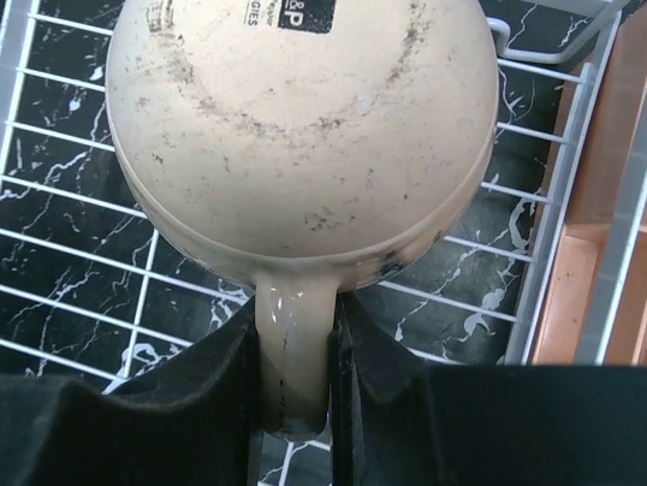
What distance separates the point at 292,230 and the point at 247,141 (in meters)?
0.020

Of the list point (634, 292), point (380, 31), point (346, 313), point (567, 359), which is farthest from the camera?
point (567, 359)

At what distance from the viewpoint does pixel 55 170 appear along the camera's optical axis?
0.273m

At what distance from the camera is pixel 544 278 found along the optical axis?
18.7cm

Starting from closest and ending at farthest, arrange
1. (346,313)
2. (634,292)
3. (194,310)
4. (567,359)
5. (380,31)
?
(380,31) → (346,313) → (634,292) → (567,359) → (194,310)

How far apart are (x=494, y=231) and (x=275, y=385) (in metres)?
0.172

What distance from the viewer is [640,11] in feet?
0.548

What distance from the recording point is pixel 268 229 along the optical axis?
9.7 centimetres

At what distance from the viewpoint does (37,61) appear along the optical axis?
0.274m

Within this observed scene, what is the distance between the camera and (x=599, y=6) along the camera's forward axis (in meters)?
0.200

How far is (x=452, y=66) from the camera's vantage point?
0.311 feet

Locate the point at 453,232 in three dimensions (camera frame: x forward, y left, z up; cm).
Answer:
(24.5, -6.8, 0.5)

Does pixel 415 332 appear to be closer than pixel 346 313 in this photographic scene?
No

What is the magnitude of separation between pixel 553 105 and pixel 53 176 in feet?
0.911

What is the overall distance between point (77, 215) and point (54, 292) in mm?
47

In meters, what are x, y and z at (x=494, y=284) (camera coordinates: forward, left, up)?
(0.243, -0.089, -0.021)

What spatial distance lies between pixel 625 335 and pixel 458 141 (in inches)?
5.25

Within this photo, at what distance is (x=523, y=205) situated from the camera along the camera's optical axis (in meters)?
0.241

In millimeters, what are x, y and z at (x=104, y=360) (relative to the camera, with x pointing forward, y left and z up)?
(272, 126, -68)

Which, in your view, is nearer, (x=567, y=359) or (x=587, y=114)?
(x=587, y=114)

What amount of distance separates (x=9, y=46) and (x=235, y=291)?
0.158m

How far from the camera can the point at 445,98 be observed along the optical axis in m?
0.095

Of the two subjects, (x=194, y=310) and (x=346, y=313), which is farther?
(x=194, y=310)
